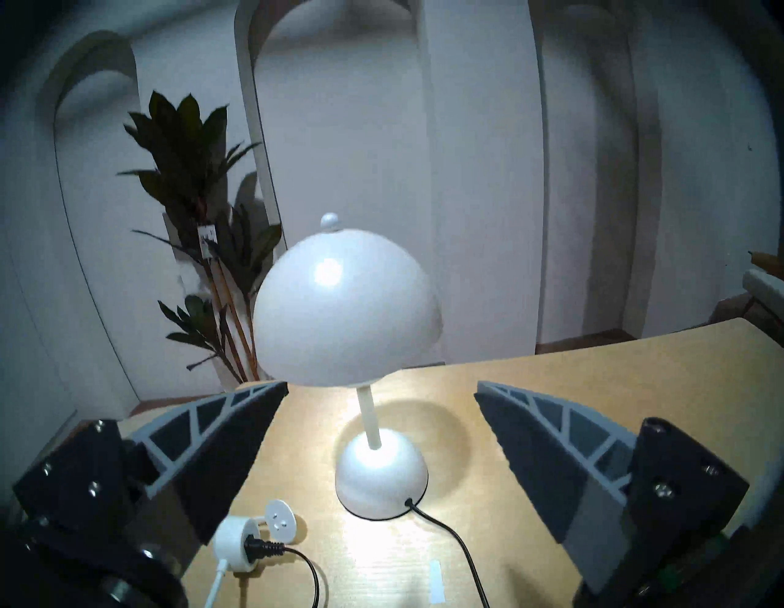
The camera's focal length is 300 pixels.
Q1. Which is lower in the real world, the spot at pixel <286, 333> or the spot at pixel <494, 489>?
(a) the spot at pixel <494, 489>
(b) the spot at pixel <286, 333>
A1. (a) the spot at pixel <494, 489>

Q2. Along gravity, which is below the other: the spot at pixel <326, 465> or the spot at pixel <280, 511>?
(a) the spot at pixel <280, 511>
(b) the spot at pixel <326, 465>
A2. (b) the spot at pixel <326, 465>

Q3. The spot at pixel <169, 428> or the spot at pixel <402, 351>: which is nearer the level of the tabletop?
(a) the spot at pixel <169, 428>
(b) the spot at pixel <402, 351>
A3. (b) the spot at pixel <402, 351>

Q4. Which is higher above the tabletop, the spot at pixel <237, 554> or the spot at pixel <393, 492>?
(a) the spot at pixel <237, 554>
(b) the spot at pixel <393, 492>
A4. (a) the spot at pixel <237, 554>

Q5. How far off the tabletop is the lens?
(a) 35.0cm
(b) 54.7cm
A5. (a) 35.0cm

